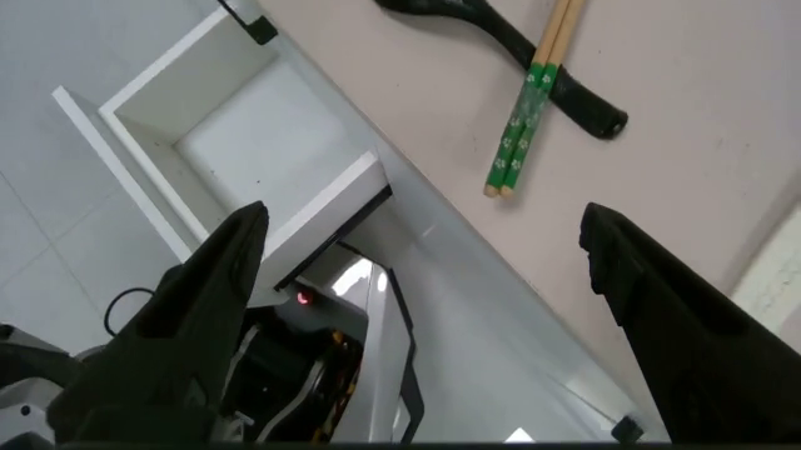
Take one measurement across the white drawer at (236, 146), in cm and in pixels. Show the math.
Real span ≈ 35.1 cm
Opposite edges: (163, 55), (317, 247)
Apparent span = sqrt((317 - 163)^2 + (247 - 55)^2) = 246 px
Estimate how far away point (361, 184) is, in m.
0.549
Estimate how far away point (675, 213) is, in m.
0.217
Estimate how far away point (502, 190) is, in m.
0.192
